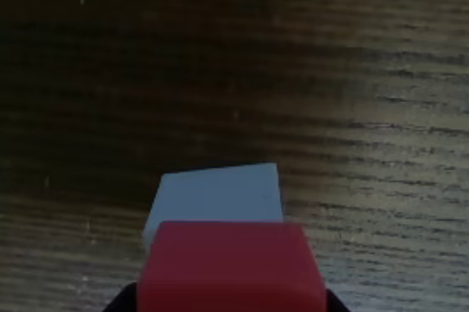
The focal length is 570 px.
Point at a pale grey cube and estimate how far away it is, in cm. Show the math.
Pixel: (219, 197)
Endpoints: (152, 212), (279, 186)
Size in the image = sqrt((279 - 152)^2 + (212 - 186)^2) = 130 px
True size: about 2.7 cm
Depth = focal length * true size / size in the image = 570 * 2.7 / 130 = 11.8 cm
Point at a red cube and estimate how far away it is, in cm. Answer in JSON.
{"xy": [233, 311], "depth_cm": 7.9}
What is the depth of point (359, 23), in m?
0.118
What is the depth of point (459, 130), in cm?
12.4
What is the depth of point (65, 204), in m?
0.133
